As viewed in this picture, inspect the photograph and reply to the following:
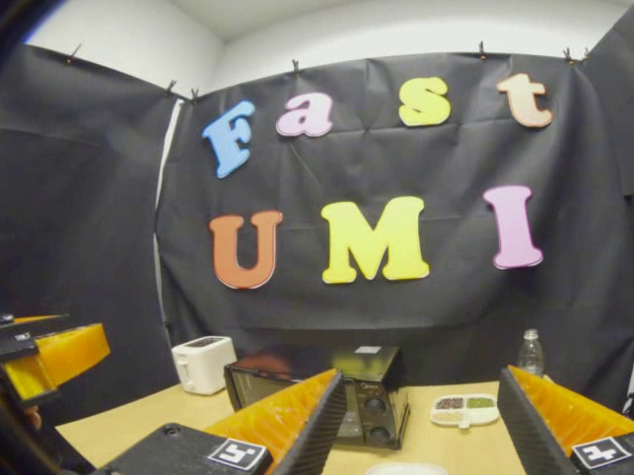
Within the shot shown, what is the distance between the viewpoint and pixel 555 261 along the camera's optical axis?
787 mm

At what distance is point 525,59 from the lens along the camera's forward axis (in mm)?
914

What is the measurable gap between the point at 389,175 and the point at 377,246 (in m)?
0.284

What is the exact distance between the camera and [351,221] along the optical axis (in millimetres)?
1074

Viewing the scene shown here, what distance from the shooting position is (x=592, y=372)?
649mm

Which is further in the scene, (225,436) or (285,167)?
(285,167)

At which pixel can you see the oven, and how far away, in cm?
(368,402), 48.1 cm

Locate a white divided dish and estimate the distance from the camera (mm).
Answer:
(464, 410), 556 mm

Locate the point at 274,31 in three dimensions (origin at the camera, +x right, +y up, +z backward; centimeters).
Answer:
(-39.4, 139.2, -151.8)

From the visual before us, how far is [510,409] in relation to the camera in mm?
98

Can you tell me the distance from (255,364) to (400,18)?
5.974ft

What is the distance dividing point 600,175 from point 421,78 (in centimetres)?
81.2

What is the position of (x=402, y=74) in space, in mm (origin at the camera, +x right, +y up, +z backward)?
(290, 758, -1091)

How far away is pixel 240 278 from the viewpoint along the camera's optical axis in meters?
1.176

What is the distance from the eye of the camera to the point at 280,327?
1.089 m

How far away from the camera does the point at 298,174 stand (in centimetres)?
116.6

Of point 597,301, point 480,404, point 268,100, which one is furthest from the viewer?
point 268,100

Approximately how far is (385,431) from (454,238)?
2.294ft

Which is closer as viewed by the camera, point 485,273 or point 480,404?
point 480,404
